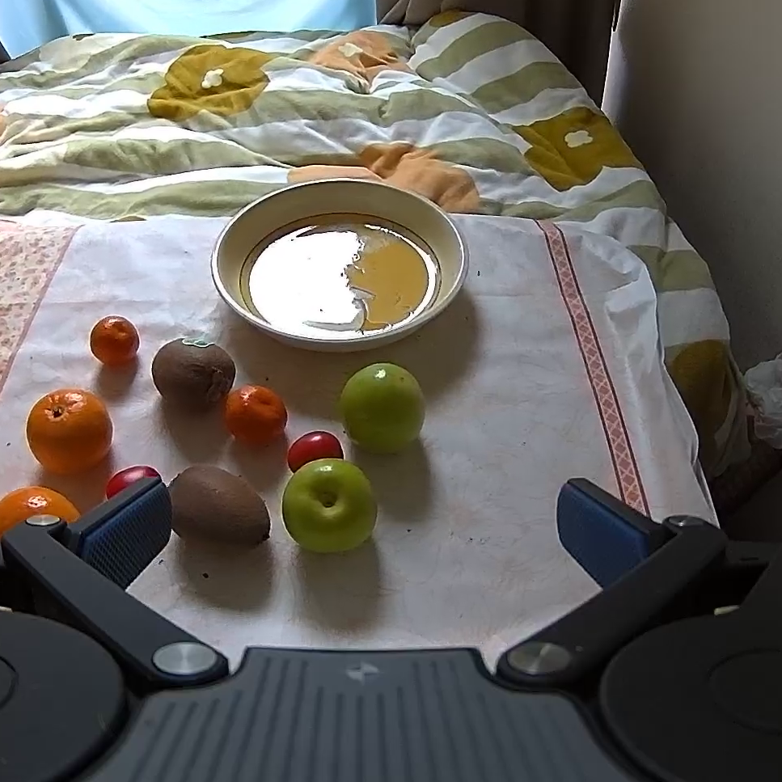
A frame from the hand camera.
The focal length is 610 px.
- Which horizontal direction must the kiwi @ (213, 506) itself travel to be centred in the picture?
= right
- Is the green apple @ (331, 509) narrow enough to fit between gripper fingers opened all the way to 0.03 meters?
= no
- In the picture, would the kiwi be moved right or left to get to the green apple?
= right
- If the robot picked up the orange @ (69, 425), would it need to carry it left or right to reach the green apple?
= right
